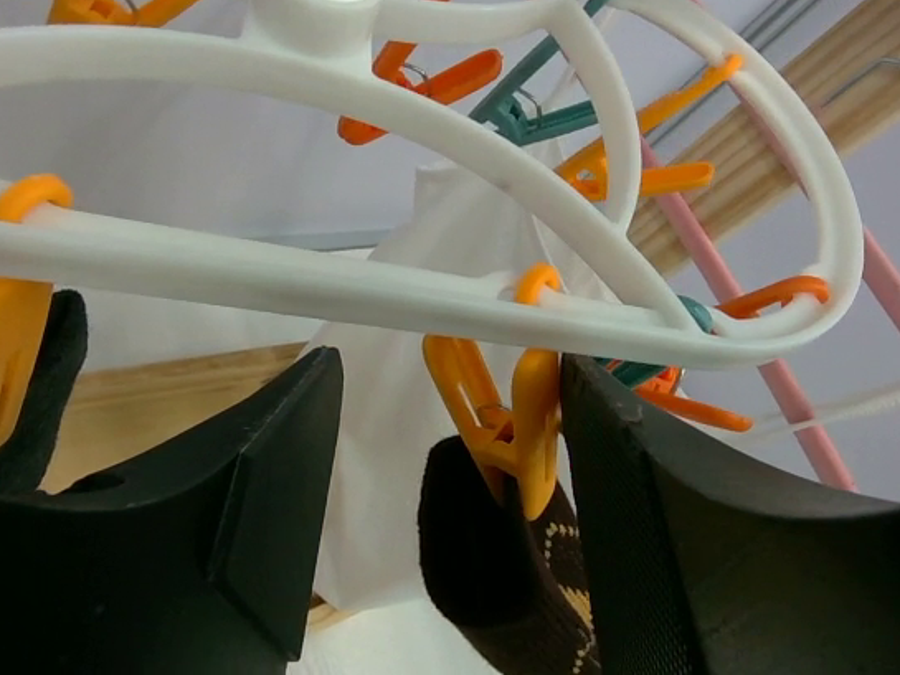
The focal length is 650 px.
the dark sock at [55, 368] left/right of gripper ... left
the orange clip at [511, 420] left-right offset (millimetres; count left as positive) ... -14
